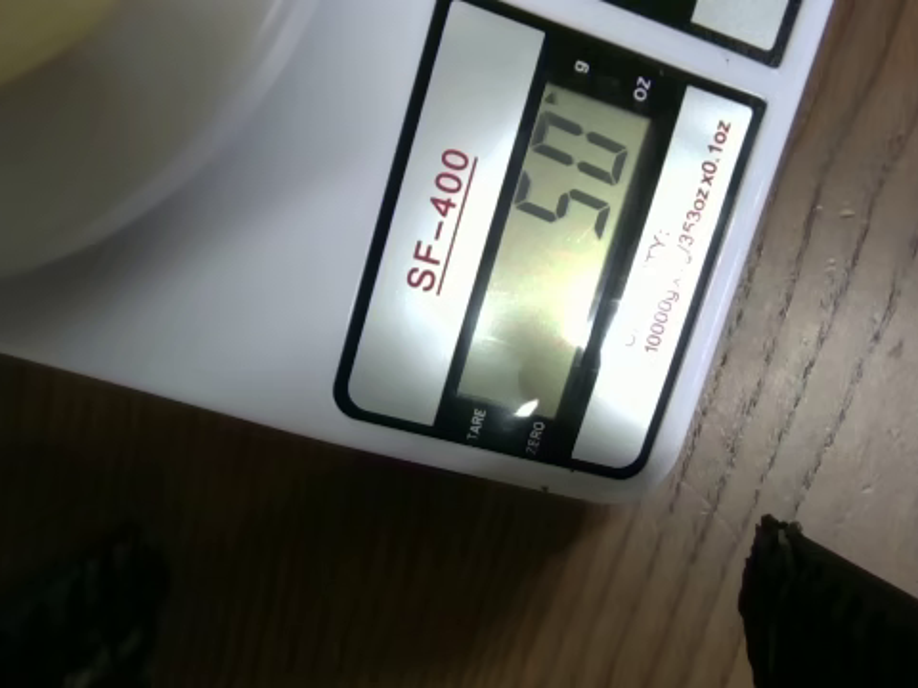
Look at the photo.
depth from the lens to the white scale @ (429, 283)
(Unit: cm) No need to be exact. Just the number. 10
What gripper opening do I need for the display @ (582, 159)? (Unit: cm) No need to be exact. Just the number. 2
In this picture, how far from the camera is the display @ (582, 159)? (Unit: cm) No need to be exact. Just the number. 10
